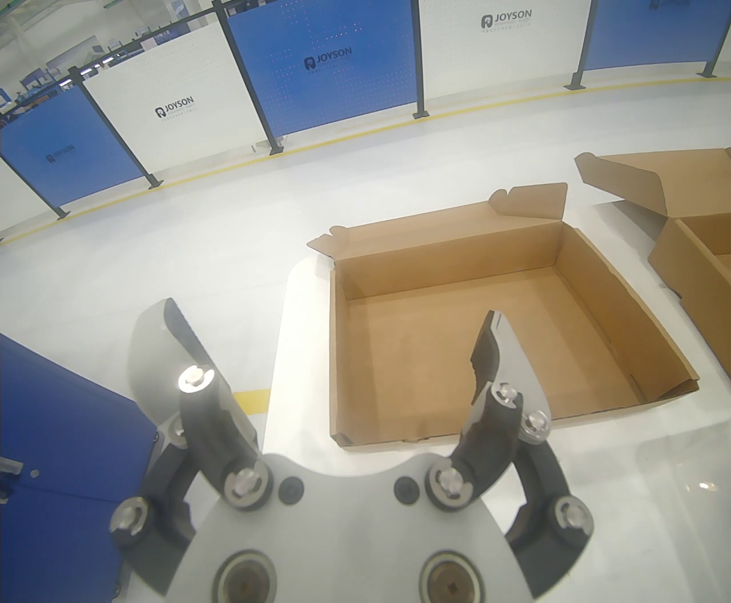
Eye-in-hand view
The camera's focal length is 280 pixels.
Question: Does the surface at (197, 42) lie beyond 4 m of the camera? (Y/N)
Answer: N

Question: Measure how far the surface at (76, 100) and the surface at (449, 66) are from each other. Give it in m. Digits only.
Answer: 3.6

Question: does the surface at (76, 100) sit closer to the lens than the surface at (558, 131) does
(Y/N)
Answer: N

